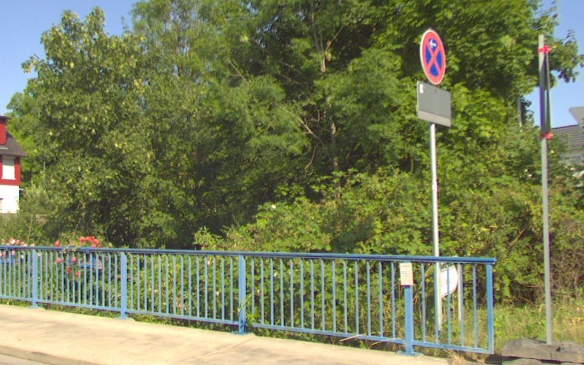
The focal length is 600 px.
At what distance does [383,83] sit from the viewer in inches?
469

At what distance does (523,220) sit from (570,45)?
905cm

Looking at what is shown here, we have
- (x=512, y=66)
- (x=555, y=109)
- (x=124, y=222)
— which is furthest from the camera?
(x=124, y=222)

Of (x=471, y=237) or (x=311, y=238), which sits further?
(x=471, y=237)

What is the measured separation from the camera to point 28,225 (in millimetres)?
20079

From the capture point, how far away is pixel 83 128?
1663 cm

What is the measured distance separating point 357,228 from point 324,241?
602 mm

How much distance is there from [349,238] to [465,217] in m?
1.69

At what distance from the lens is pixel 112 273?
8557mm

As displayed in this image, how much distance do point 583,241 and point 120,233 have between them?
49.6 feet

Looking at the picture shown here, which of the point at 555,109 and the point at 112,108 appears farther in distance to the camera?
the point at 112,108

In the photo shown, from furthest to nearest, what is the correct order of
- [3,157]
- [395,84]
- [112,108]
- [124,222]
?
[3,157], [124,222], [112,108], [395,84]

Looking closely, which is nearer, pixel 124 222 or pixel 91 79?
pixel 91 79

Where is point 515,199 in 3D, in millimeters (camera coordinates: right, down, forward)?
(3244, 250, 9665)

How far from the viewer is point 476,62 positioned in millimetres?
13647

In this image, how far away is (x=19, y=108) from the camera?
56.2m

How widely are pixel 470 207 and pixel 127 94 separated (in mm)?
14899

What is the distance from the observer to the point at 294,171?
15.1 meters

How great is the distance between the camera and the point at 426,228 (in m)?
9.65

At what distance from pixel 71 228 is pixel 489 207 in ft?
38.9

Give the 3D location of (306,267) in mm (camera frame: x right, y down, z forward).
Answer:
(175, 1127, 8348)

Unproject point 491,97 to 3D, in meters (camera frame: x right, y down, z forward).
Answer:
(4.09, -1.73, 13.66)

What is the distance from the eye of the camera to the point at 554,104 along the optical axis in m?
5.91
